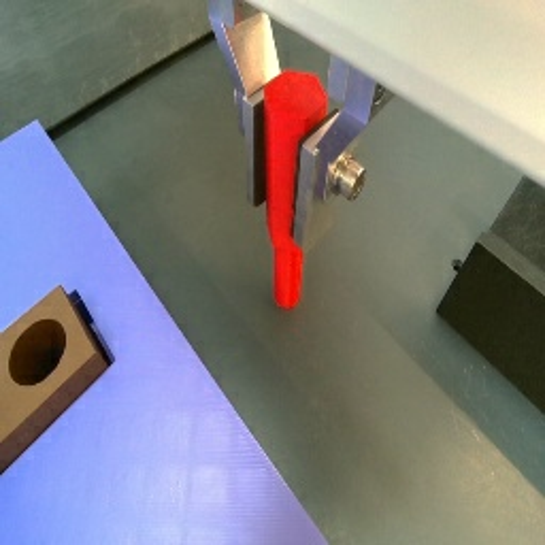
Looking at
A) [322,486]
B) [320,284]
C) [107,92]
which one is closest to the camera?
[322,486]

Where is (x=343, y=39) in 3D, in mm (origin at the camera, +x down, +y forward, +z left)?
(-37, 69, -16)

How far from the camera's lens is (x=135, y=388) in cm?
11.9

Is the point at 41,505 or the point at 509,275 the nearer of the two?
the point at 41,505

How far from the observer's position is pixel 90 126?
27.1 centimetres

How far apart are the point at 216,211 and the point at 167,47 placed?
0.497ft

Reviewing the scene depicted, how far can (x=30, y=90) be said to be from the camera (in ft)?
0.824

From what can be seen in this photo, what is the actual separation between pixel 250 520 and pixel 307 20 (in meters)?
0.103

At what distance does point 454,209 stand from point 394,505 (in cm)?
15.0

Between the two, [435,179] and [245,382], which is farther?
[435,179]

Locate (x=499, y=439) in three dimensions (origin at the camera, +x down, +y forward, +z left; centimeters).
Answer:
(6.0, 15.9, -11.3)

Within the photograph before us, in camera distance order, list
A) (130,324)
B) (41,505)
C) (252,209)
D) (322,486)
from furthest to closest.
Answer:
1. (252,209)
2. (322,486)
3. (130,324)
4. (41,505)

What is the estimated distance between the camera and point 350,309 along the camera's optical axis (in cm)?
19.2

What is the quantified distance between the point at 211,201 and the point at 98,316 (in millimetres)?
115

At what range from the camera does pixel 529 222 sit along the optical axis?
0.194 m

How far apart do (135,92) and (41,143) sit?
128 millimetres

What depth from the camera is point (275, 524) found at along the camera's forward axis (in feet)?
0.327

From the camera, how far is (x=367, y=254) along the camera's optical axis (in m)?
0.209

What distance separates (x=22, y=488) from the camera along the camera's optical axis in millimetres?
106

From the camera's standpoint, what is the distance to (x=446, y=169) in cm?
23.9

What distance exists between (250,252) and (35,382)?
123 millimetres

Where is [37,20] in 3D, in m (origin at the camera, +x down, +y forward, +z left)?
(-0.145, 0.250, 0.173)
